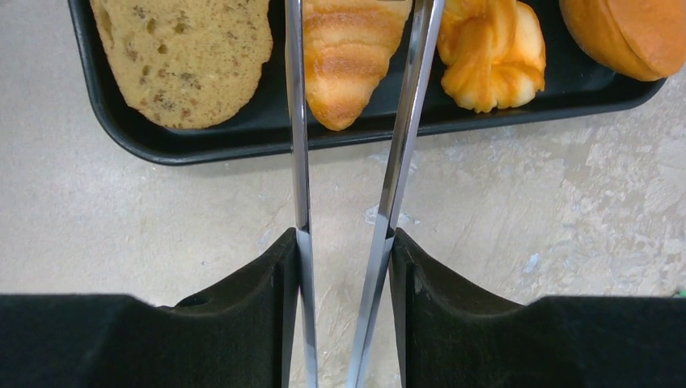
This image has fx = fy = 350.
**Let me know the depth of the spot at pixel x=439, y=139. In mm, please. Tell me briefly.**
Along the camera's viewing axis, the spot at pixel x=439, y=139 is 226 mm out.

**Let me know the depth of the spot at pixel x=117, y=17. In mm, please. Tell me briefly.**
Along the camera's viewing axis, the spot at pixel x=117, y=17 is 152 mm out.

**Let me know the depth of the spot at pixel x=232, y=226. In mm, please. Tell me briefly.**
Along the camera's viewing axis, the spot at pixel x=232, y=226 is 209 mm out.

